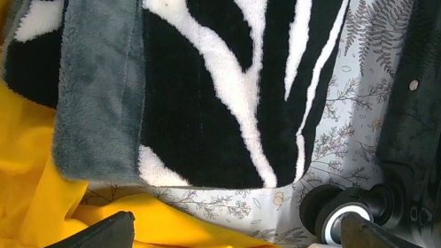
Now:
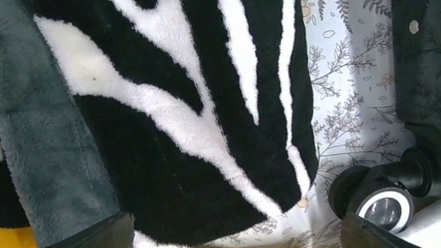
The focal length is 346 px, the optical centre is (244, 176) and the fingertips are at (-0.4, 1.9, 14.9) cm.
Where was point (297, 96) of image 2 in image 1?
[318, 96]
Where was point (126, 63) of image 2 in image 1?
[198, 5]
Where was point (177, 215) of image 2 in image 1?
[190, 149]
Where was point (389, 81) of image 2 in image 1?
[376, 127]
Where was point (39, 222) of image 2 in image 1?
[68, 98]
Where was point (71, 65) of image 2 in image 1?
out of view
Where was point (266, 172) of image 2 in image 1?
[278, 143]
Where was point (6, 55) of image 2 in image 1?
out of view
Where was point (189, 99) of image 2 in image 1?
[241, 56]
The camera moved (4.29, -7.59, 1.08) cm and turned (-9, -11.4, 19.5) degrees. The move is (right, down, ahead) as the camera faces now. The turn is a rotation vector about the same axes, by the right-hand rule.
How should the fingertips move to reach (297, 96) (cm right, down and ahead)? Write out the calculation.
Match in image 1: (318, 96)
Lens distortion: small
With the camera's turn undone = (318, 96) rotated by (9, 11.4, -19.5) degrees = (354, -5)
Shift in y = -5 − 96 = -101 px
Pixels from centre = -5 − 176 = -181 px
Depth = (focal length × move down − pixels from centre × move ahead) ÷ shift = (346 × (-7.59) − (-181) × 1.08) ÷ (-101) = (-2626.14 − (-195.48)) ÷ (-101) = -2430.66 ÷ (-101) = 24.1 cm
Right of the camera = (x − centre x) × depth ÷ focal length = (297 − 244) × 24.1 ÷ 346 = 3.7 cm
Down from the camera = (y − centre y) × depth ÷ focal length = (96 − 176) × 24.1 ÷ 346 = -5.6 cm
From the fingertips = (right, down, depth) − fingertips = (3.7, -5.6, 24.1) − (-0.4, 1.9, 14.9) = (4.1, -7.5, 9.2) cm
Would the fingertips close on that exact spot? no
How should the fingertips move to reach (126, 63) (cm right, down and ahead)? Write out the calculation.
Match in image 1: (198, 5)
Lens distortion: small
With the camera's turn undone = (198, 5) rotated by (9, 11.4, -19.5) degrees = (197, -47)
Shift in y = -47 − 63 = -110 px
Pixels from centre = -47 − 176 = -223 px
Depth = (focal length × move down − pixels from centre × move ahead) ÷ shift = (346 × (-7.59) − (-223) × 1.08) ÷ (-110) = (-2626.14 − (-240.84)) ÷ (-110) = -2385.3 ÷ (-110) = 21.7 cm
Right of the camera = (x − centre x) × depth ÷ focal length = (126 − 244) × 21.7 ÷ 346 = -7.4 cm
Down from the camera = (y − centre y) × depth ÷ focal length = (63 − 176) × 21.7 ÷ 346 = -7.1 cm
From the fingertips = (right, down, depth) − fingertips = (-7.4, -7.1, 21.7) − (-0.4, 1.9, 14.9) = (-7.0, -9.0, 6.8) cm
Would the fingertips close on that exact spot? no
